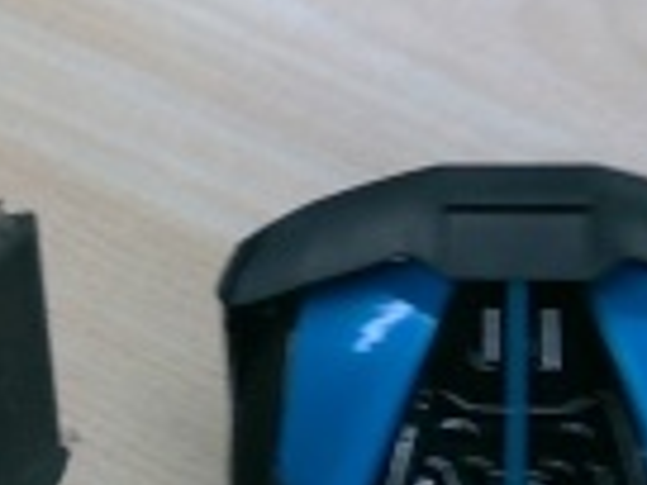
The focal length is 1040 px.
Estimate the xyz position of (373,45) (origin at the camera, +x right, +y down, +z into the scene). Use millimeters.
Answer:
(9, -33, 170)

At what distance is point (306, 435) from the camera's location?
116 millimetres

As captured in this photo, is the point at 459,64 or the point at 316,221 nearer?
the point at 316,221

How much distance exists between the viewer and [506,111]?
16.1 centimetres

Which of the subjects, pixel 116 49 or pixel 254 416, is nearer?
pixel 254 416

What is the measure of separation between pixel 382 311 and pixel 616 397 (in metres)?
0.03

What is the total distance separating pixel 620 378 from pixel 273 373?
39mm

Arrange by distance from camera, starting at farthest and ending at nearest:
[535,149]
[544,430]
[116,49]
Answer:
[116,49] → [535,149] → [544,430]

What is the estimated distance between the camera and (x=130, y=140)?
0.564ft

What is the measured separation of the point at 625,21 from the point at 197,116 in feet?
0.23

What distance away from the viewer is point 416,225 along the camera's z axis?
0.12 metres

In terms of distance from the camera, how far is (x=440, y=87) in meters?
0.17

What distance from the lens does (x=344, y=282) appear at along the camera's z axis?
120 millimetres

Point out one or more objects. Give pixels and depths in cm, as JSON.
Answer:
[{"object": "toy car", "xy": [516, 449], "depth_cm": 11.2}]

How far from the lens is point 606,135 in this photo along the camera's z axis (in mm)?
156

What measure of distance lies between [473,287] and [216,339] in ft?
0.17

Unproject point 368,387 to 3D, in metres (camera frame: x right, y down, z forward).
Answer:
(0.005, 0.016, 0.116)

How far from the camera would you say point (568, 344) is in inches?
4.50
